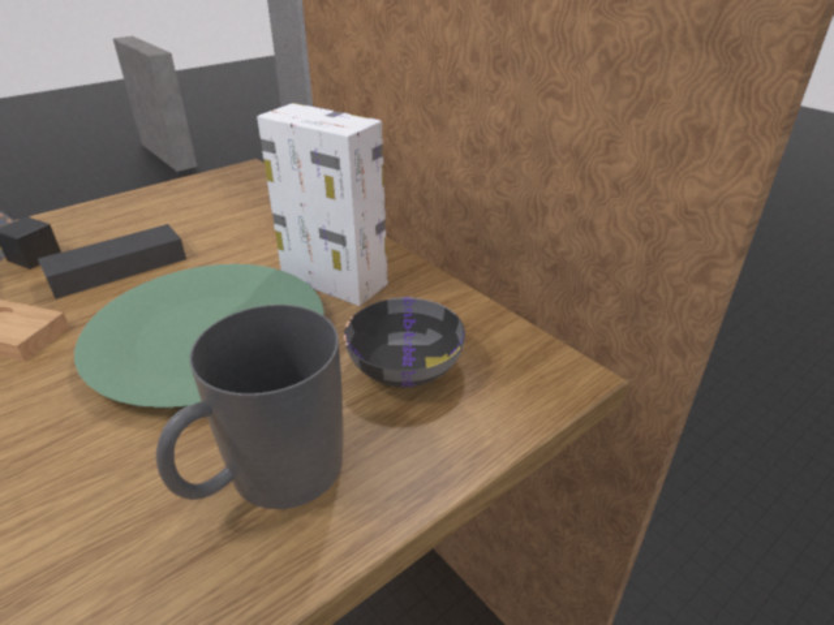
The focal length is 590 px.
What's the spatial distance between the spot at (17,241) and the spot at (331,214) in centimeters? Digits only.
35.9
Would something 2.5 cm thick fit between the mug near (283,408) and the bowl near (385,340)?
yes
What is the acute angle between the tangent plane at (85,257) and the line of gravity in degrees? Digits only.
90
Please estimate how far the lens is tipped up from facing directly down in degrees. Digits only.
55
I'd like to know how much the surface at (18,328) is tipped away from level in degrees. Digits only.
0
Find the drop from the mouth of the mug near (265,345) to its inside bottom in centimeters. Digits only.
10.5
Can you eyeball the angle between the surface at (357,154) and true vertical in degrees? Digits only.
0
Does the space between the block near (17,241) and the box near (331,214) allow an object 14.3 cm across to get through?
yes
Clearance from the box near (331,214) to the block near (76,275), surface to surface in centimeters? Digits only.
12.3
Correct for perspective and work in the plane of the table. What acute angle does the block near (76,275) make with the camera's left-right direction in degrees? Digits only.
37
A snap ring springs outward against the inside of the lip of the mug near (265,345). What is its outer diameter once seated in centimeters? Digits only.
8.8
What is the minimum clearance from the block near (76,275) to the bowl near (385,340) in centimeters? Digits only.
26.2
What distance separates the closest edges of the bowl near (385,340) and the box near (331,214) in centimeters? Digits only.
5.1
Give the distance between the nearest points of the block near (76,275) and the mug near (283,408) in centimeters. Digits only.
29.5
